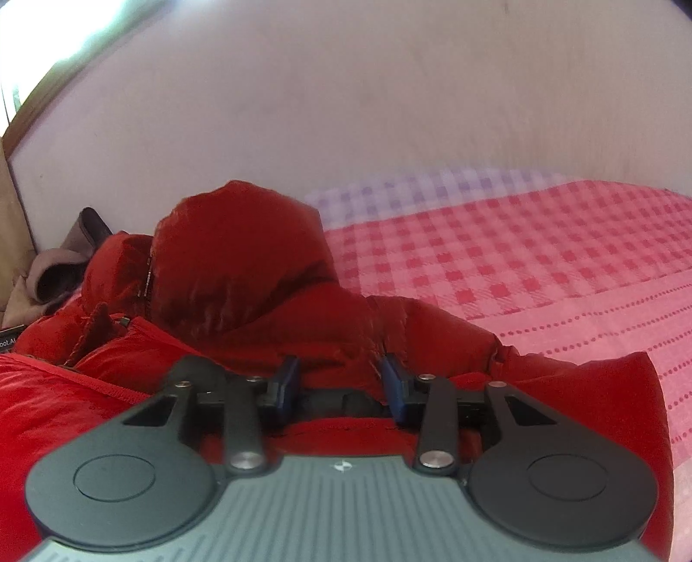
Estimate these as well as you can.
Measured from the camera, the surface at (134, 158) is 397 mm away.
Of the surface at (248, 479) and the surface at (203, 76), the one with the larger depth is the surface at (203, 76).
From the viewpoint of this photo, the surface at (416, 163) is 375 mm away.
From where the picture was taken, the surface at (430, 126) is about 346 mm away.
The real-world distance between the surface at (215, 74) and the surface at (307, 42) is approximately 125 mm.
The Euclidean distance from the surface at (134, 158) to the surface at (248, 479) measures 526 mm.
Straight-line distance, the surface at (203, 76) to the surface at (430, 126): 298 mm.
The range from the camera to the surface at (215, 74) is 323 mm.
